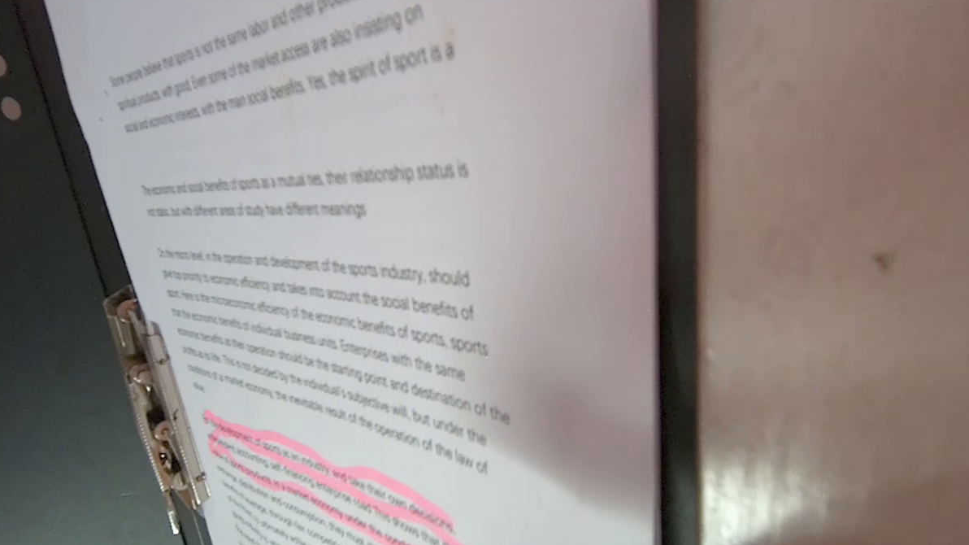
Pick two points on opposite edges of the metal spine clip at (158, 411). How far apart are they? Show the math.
True span ≈ 9.0 cm
Edges: (121, 289), (188, 506)
Span in the image = √((188 - 121)² + (506 - 289)²) = 227 px
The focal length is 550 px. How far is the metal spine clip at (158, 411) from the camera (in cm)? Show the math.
Depth = focal length · true span / span in the image = 550 · 9.0 / 227 = 21.8 cm
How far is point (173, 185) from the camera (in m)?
0.167
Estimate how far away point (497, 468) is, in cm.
11.9
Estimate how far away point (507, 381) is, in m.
0.109
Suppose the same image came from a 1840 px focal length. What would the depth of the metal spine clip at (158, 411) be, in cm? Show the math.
Depth = focal length · true span / span in the image = 1840 · 9.0 / 227 = 73.0 cm
